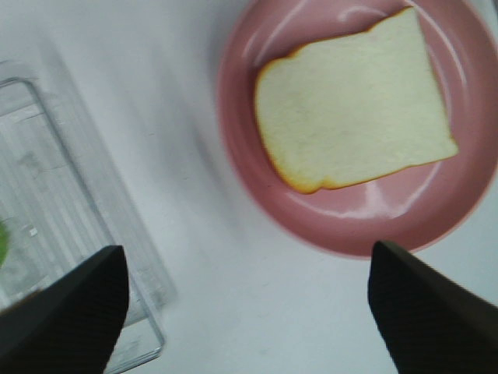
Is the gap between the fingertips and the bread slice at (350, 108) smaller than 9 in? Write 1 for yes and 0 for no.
1
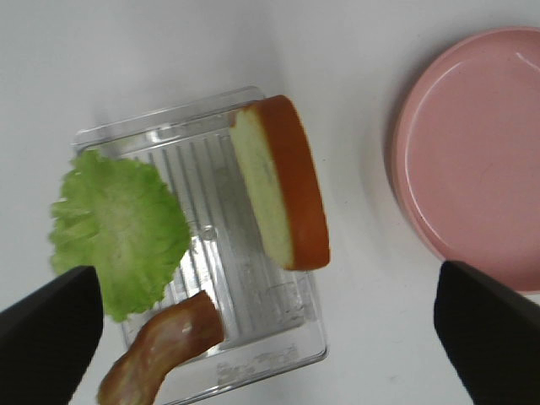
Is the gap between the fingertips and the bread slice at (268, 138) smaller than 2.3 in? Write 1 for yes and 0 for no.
0
